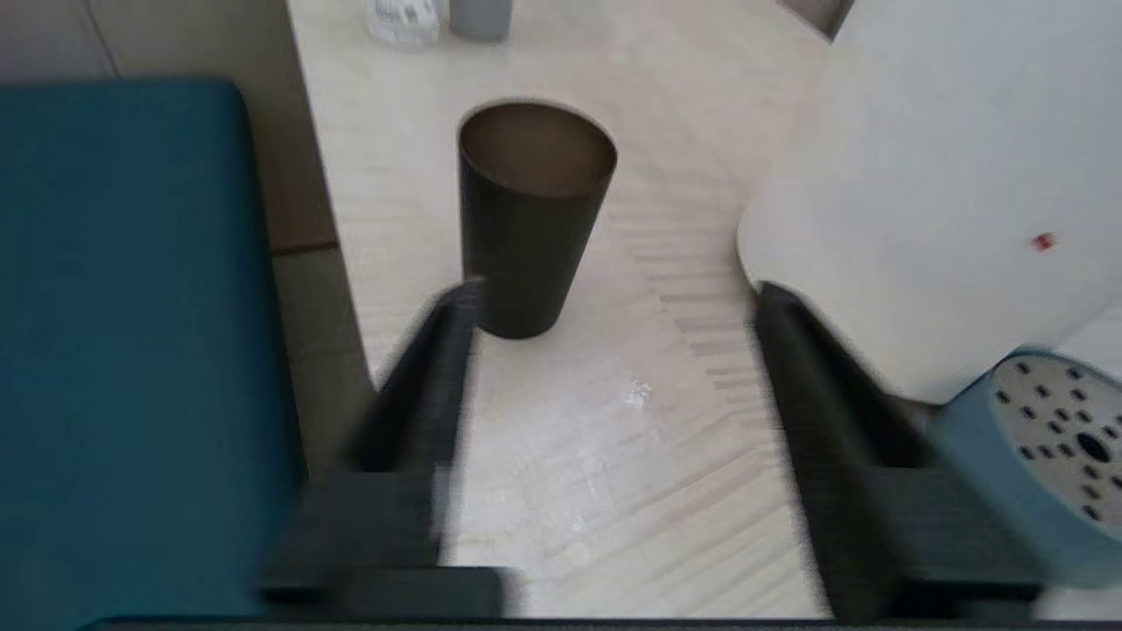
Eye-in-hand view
(1) Give me the range from the camera to the matte black cup. Report lengths in inches. Number only.
Solution: 10.2
(2) Not the length, the width: how wide is the matte black cup in inches? Number only.
Solution: 2.6
(3) I need the length of the matte black cup. Report lengths in inches. Number only.
Solution: 5.0
